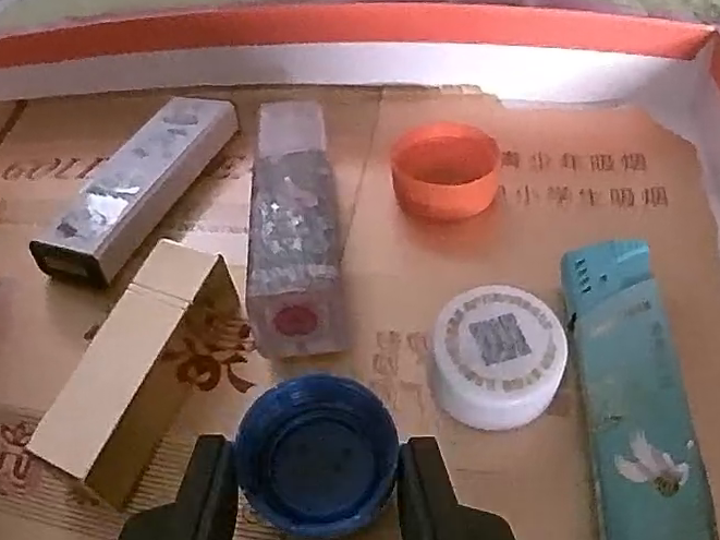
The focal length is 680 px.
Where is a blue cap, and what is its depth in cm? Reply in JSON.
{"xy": [316, 457], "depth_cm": 12.1}
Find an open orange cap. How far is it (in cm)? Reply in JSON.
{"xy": [444, 170], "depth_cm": 17.7}
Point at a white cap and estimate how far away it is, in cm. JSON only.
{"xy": [501, 356], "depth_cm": 13.3}
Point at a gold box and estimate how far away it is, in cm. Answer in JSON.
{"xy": [145, 370], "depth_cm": 13.5}
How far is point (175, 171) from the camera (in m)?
0.19
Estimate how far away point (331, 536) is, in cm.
11.6
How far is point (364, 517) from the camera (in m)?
0.11
